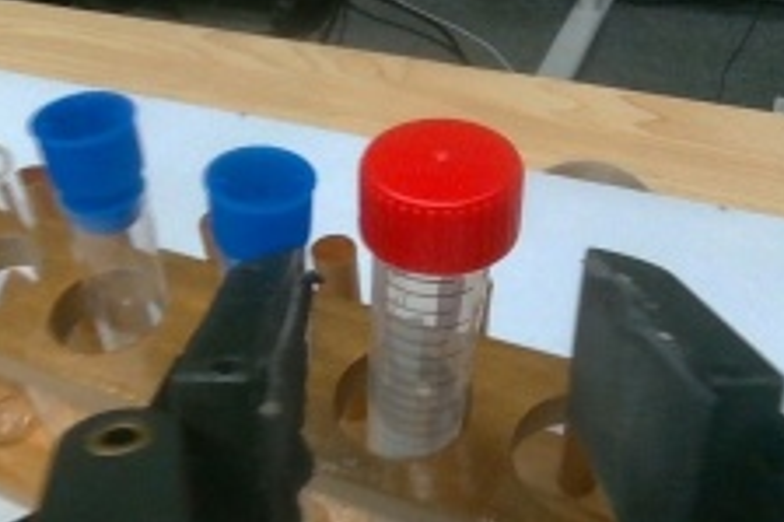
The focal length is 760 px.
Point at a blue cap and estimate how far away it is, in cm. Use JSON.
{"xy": [260, 176], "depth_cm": 11.4}
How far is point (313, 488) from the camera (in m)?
0.12
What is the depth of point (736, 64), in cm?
147.0
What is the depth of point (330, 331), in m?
0.14
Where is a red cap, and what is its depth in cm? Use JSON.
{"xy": [442, 166], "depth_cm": 9.5}
